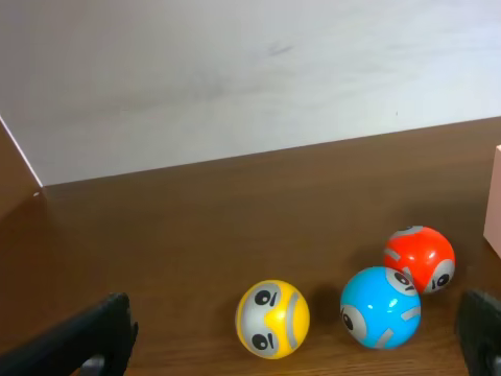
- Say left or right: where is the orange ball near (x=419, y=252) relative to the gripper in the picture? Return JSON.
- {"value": "right"}
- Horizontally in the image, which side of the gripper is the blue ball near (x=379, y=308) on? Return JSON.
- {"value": "right"}
